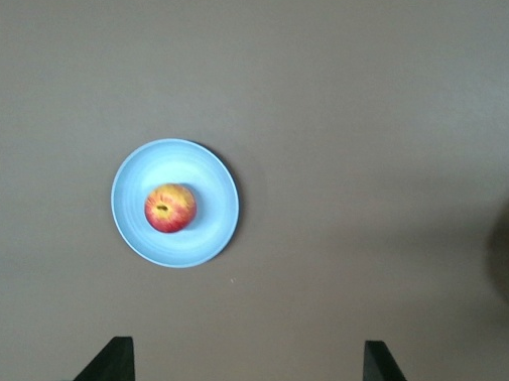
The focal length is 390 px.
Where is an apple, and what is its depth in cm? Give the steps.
Location: (170, 208)
Opposite edges: (144, 209), (196, 209)
Size in pixels = 196 - 144 = 52 px
Actual size ≈ 7.4 cm
Depth = focal length * actual size / size in pixels = 390 * 7.4 / 52 = 55.5 cm
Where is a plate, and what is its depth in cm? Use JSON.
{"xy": [218, 186], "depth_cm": 60.2}
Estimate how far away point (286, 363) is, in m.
0.65
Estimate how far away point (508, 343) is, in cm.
62.5
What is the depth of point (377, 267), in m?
0.62
